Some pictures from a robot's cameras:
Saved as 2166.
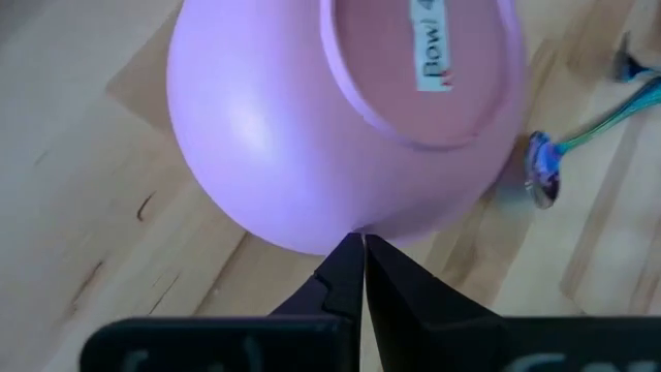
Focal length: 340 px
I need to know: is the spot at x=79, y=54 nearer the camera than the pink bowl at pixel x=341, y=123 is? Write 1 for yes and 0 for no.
0
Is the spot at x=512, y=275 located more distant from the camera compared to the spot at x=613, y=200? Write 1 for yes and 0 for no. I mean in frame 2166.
0
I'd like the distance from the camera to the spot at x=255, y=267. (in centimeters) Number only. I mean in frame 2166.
16.2
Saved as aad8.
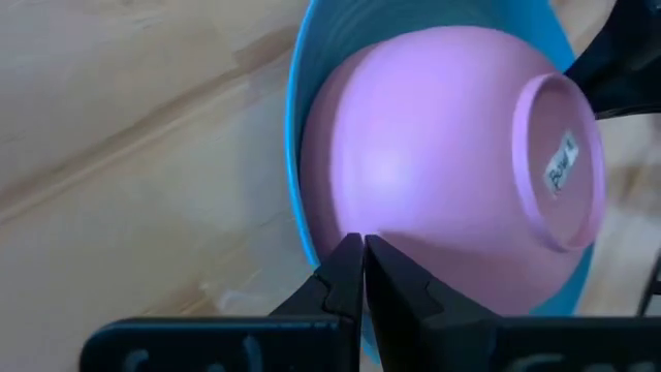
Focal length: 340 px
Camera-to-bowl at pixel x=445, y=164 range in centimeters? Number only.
10.2
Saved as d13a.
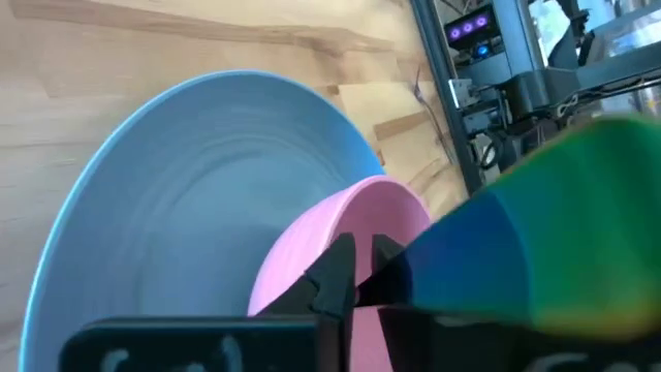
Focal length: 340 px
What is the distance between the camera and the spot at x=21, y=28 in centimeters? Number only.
15.0
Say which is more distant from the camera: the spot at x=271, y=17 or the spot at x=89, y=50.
spot at x=271, y=17
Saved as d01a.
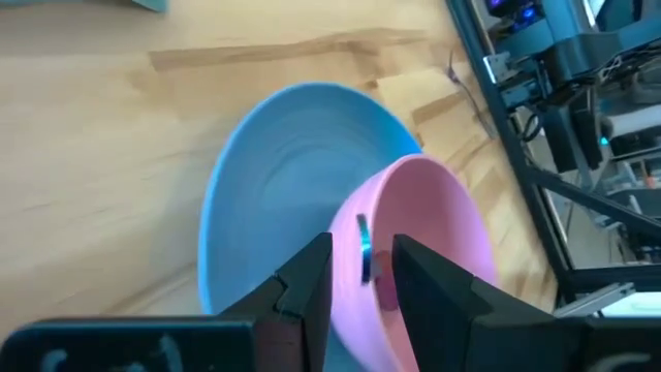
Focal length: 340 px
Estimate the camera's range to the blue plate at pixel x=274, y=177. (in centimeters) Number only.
25.2
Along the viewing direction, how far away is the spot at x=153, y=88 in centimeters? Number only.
21.6
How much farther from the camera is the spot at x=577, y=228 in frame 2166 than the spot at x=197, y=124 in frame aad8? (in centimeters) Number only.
9.7
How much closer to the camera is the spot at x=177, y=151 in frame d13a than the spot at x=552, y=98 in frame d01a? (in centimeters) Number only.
35.2
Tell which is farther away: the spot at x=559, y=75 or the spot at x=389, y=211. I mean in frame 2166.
spot at x=559, y=75
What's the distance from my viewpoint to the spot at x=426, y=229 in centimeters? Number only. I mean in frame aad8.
10.2
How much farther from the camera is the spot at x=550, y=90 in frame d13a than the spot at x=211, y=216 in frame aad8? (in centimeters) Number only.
33.1
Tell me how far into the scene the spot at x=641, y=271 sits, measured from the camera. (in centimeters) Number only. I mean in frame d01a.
56.0
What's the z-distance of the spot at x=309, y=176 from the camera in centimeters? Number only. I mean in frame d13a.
26.7
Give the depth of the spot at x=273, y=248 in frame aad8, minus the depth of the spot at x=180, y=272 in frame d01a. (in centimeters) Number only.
-2.8
